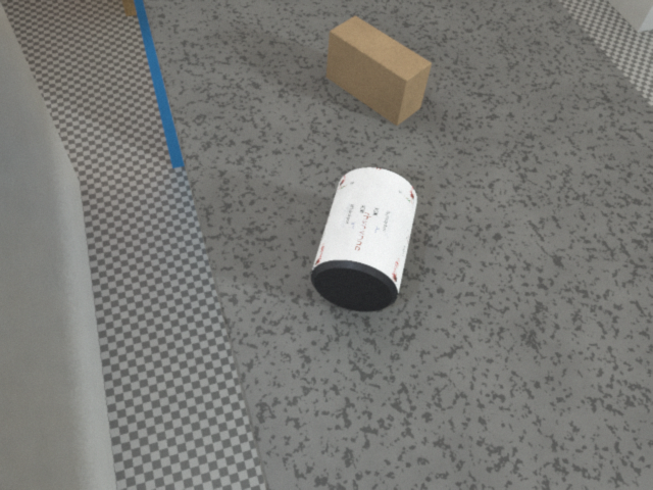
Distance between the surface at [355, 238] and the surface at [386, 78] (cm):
23
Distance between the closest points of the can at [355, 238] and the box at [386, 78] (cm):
13
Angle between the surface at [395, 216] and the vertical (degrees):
56
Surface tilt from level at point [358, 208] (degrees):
18
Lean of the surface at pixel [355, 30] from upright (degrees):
90
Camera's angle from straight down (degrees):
34
